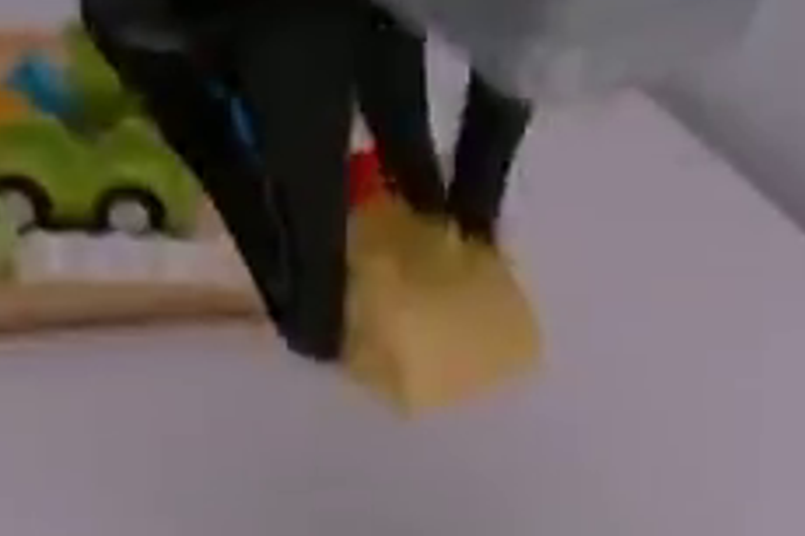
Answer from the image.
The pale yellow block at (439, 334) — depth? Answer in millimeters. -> Roughly 265 mm from the viewpoint.
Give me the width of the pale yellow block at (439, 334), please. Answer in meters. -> It's about 0.037 m across.
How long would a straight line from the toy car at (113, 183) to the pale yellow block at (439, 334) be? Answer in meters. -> Just about 0.322 m.
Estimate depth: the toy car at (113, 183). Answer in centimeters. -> The depth is 56.7 cm.
